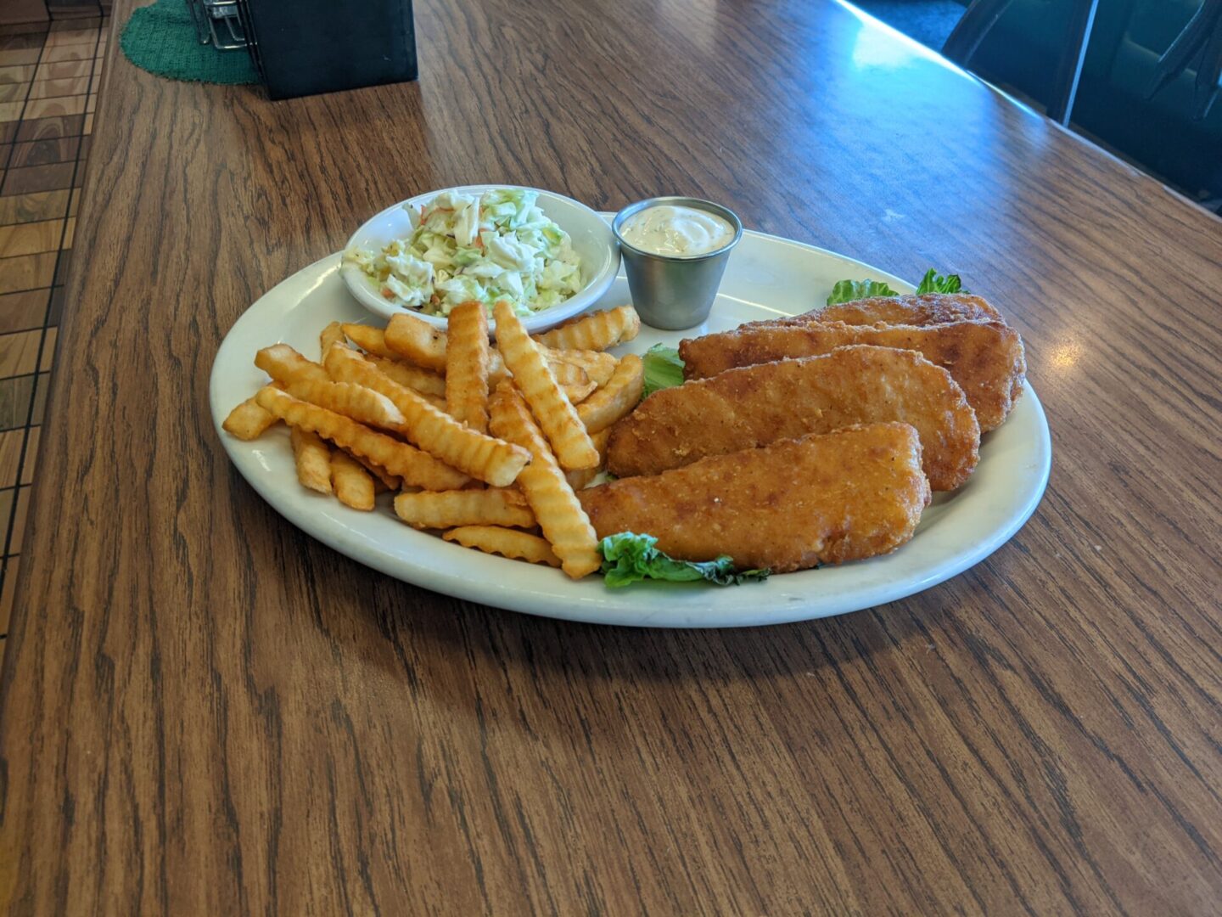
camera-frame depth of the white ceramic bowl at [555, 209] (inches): 24.4
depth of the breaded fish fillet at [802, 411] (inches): 18.4
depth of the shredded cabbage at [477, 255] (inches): 22.2
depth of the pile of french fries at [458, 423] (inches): 17.4
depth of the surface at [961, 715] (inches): 16.2
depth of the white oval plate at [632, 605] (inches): 16.0
